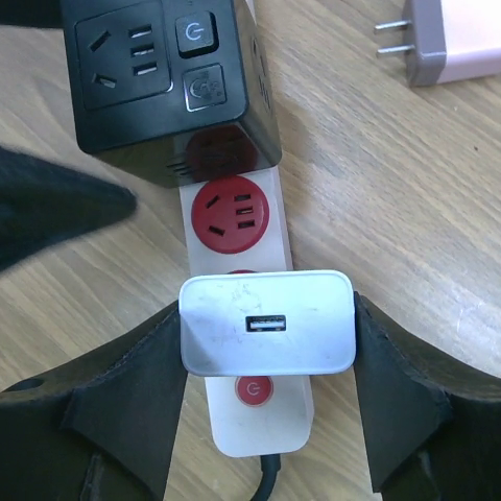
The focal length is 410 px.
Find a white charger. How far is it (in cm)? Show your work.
Location: (287, 323)
Endpoints: (182, 328), (354, 320)
Size in the image = sqrt((354 - 182)^2 + (328 - 320)^2) = 172 px
True size: about 5.4 cm
Distance = focal length * true size / size in the image = 410 * 5.4 / 172 = 12.9 cm
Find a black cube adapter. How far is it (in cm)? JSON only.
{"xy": [173, 106], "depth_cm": 12.8}
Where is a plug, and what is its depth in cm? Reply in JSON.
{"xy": [454, 41], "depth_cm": 18.4}
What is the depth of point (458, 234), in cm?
20.5
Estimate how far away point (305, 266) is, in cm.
21.4
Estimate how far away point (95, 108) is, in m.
0.13
